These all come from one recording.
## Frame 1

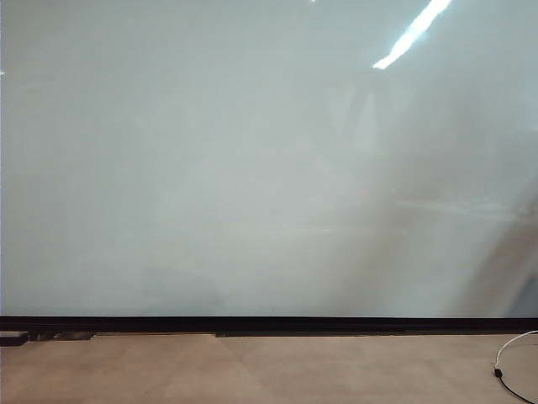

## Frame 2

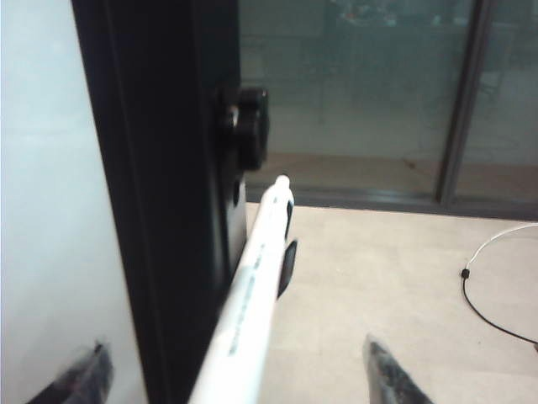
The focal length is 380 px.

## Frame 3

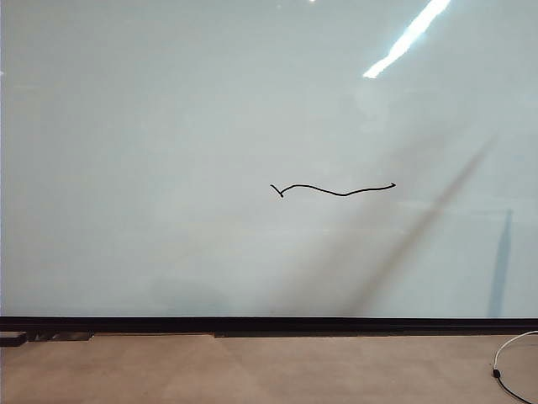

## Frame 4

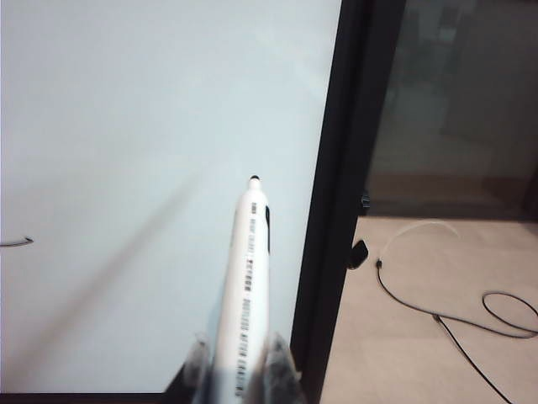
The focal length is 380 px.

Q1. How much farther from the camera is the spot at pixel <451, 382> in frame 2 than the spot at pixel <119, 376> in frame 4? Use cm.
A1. 67.9cm.

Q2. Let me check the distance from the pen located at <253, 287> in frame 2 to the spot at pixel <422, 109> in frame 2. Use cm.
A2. Roughly 170.1cm.

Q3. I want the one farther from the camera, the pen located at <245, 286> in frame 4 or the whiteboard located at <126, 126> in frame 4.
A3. The whiteboard.

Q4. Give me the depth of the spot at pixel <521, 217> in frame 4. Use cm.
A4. Roughly 234.9cm.

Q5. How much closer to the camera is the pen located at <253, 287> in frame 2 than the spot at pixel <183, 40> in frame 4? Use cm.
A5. 13.6cm.

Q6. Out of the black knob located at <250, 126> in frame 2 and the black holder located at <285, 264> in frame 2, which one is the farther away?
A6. The black holder.

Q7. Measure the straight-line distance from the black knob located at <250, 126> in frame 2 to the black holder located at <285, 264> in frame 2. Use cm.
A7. Roughly 5.4cm.

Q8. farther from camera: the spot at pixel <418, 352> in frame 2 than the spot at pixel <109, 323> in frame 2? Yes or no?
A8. Yes.

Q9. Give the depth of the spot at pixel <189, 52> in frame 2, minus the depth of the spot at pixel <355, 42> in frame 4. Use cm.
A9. -16.7cm.

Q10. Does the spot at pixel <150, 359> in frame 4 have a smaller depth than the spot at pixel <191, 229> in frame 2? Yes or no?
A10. No.

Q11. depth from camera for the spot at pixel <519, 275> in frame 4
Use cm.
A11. Roughly 183.4cm.

